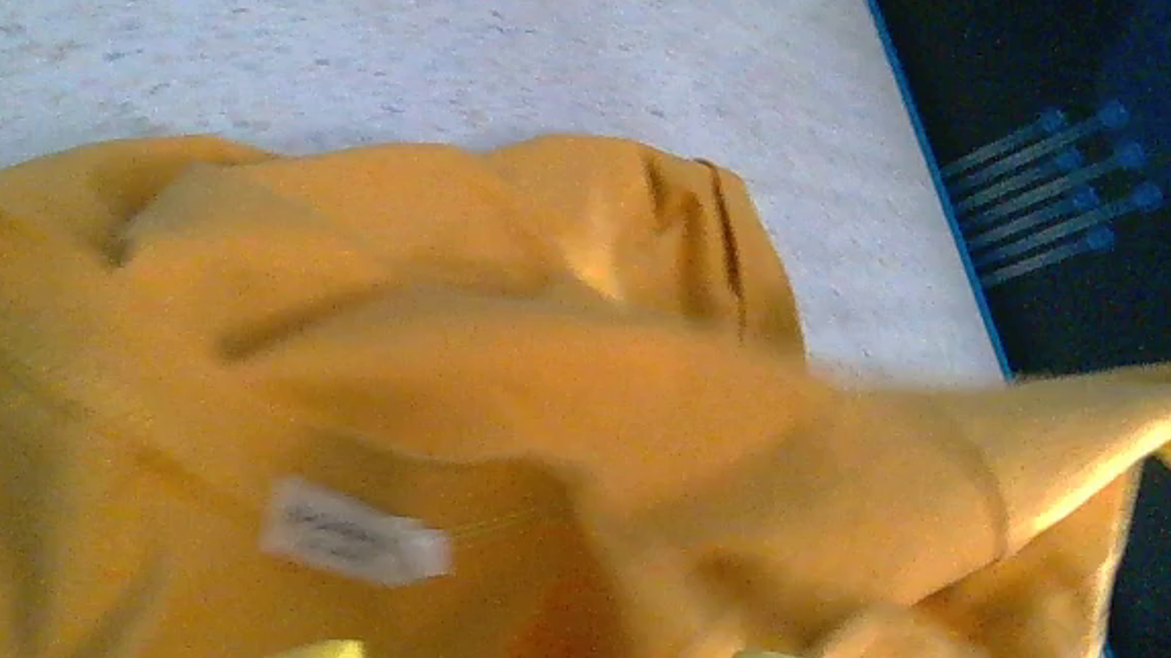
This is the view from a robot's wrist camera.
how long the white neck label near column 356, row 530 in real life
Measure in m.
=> 0.048 m
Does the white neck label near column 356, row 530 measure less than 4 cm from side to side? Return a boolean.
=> true
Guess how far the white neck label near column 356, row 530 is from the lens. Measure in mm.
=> 200 mm
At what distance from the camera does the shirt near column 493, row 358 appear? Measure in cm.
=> 21.4 cm
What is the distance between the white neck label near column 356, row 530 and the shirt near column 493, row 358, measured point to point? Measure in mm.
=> 57 mm
